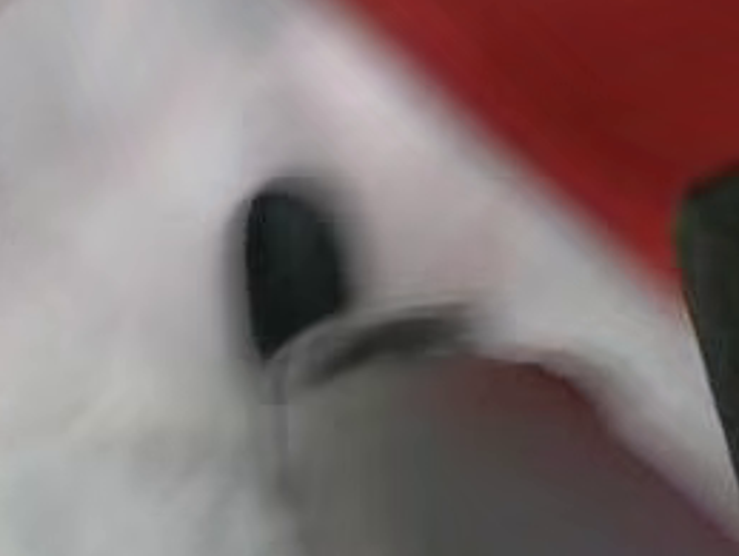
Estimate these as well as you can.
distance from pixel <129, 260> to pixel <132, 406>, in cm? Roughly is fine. Best guess: 8 centimeters.
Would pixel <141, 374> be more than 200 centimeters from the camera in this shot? no
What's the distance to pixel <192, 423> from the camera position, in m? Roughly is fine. Depth: 0.65 meters.
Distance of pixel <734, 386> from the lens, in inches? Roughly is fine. 4 inches, roughly.
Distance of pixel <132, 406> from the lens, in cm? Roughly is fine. Its depth is about 65 centimeters.
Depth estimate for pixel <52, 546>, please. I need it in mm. Depth: 655 millimeters.
